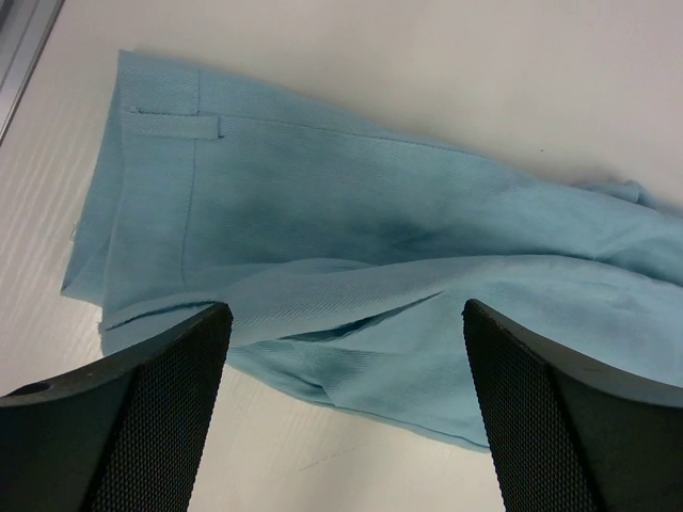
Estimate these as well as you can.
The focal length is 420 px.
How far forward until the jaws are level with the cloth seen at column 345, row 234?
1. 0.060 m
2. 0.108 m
2

